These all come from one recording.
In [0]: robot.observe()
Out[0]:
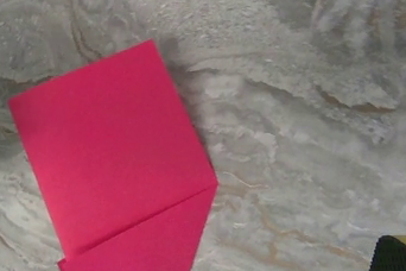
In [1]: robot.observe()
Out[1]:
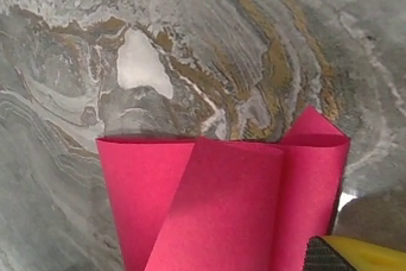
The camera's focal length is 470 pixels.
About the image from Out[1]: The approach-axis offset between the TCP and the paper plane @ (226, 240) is 0.3 in.
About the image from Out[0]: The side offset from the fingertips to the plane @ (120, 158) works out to 0.6 in to the left.
